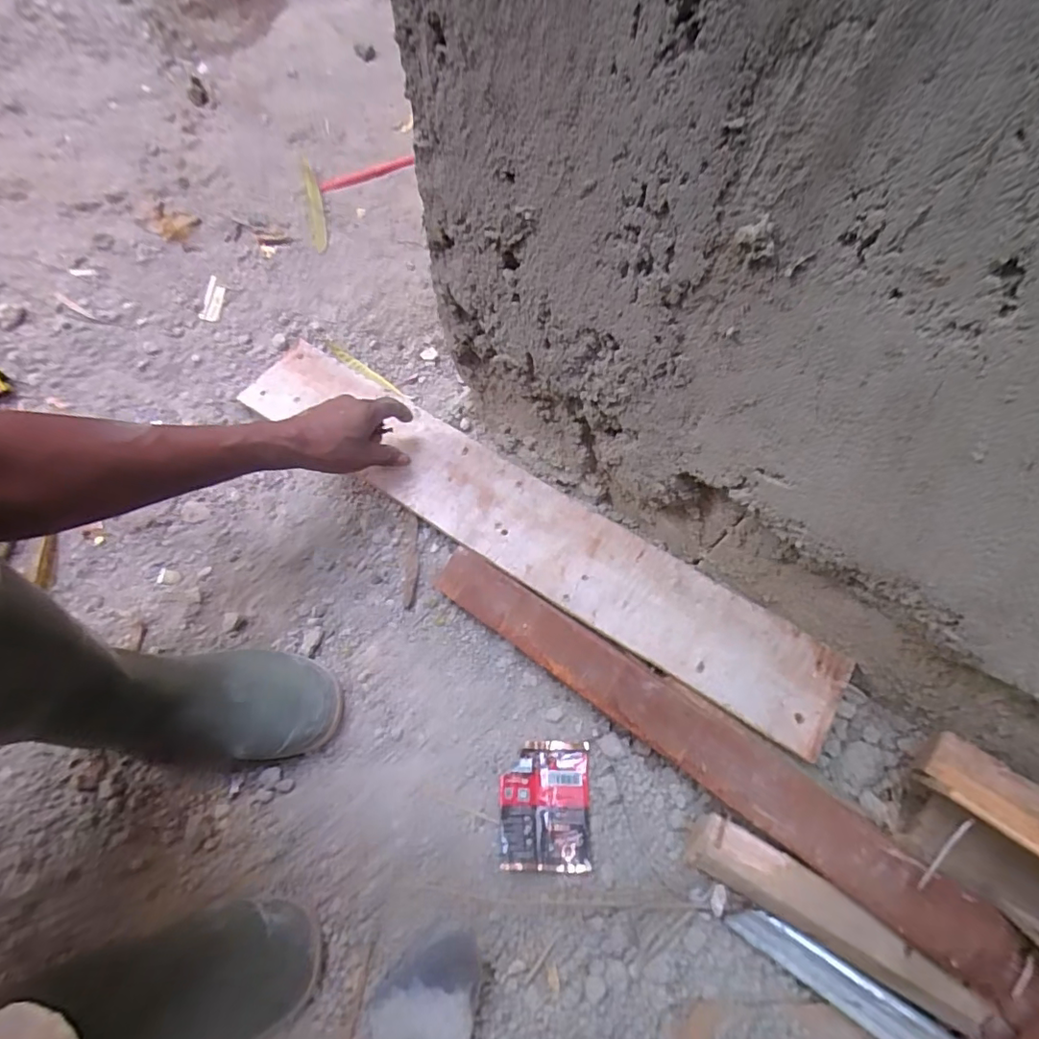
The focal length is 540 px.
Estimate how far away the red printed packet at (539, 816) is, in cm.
52.8
